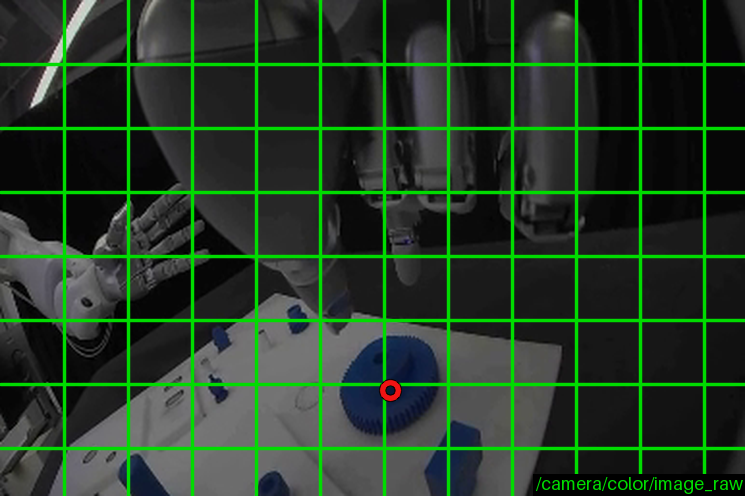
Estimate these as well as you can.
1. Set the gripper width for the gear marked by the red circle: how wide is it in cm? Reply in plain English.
Looks like 5.7 cm.
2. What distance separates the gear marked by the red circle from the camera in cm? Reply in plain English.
Roughly 12.7 cm.
